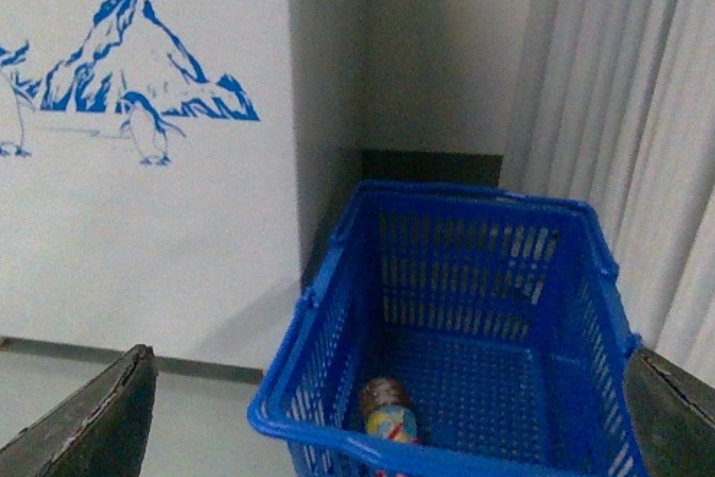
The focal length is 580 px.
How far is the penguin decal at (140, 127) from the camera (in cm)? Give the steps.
Real span ≈ 6.4 cm
Edge pixels: (118, 106), (166, 151)
Span in the image = √((166 − 118)² + (151 − 106)²) = 66 px
Depth = focal length × real span ÷ span in the image = 580 × 6.4 ÷ 66 = 56.2 cm
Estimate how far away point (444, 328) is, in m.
0.887
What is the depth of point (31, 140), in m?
0.610
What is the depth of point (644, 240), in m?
0.553
